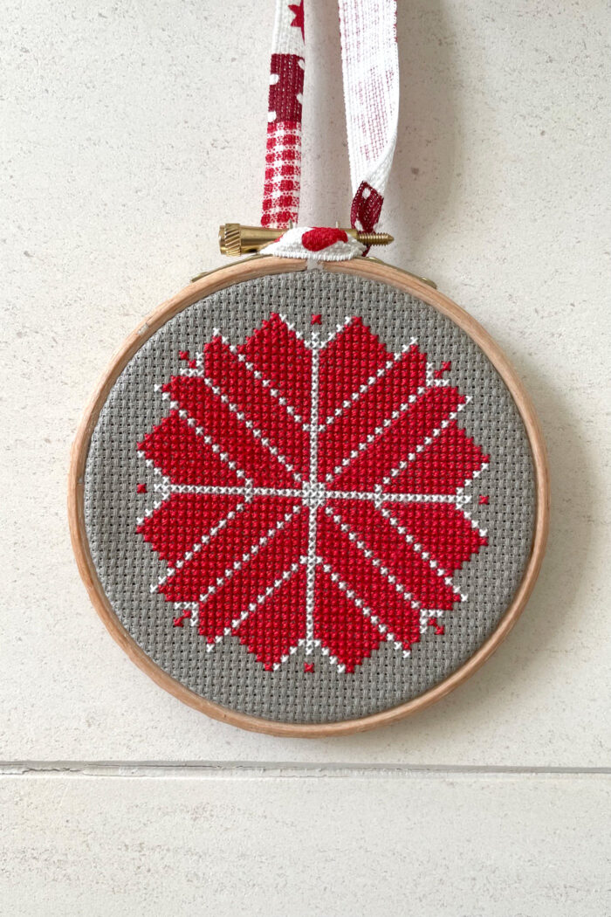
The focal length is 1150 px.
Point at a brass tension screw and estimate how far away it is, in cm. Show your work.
Position in the image: (264, 236)
Opposite edges: (219, 239), (393, 237)
Apparent size = √((393 − 219)² + (239 − 237)²) = 174 px
Real size ≈ 3.8 cm
Distance = focal length × real size / apparent size = 1150 × 3.8 / 174 = 25.1 cm
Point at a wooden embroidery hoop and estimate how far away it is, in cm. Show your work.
Position in the image: (127, 355)
Opposite edges: (78, 557), (537, 422)
Apparent size = √((537 − 78)² + (557 − 422)²) = 478 px
Real size ≈ 10.4 cm
Distance = focal length × real size / apparent size = 1150 × 10.4 / 478 = 25.0 cm
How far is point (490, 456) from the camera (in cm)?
25.3
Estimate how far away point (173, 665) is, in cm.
25.1
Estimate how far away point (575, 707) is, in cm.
26.7
